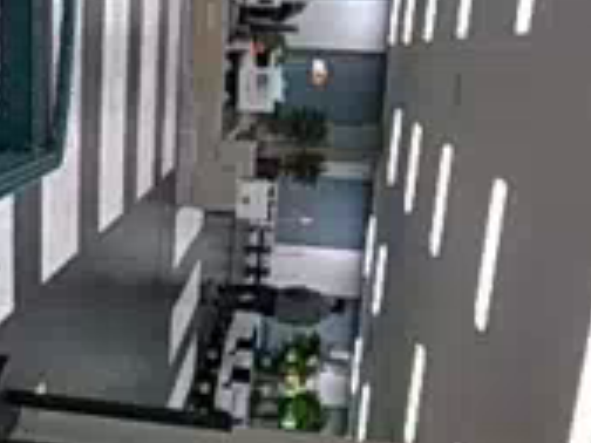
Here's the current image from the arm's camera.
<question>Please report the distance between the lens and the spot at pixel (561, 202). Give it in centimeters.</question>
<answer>512.1 cm</answer>
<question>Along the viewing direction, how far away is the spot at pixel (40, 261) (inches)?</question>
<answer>122.2 in</answer>
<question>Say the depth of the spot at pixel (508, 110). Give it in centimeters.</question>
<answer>654.0 cm</answer>
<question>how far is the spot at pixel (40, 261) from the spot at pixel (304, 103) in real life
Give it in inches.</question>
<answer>377.5 in</answer>
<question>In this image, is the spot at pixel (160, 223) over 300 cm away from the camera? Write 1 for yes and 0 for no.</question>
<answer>1</answer>
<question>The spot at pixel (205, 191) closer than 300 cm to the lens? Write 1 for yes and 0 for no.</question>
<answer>0</answer>
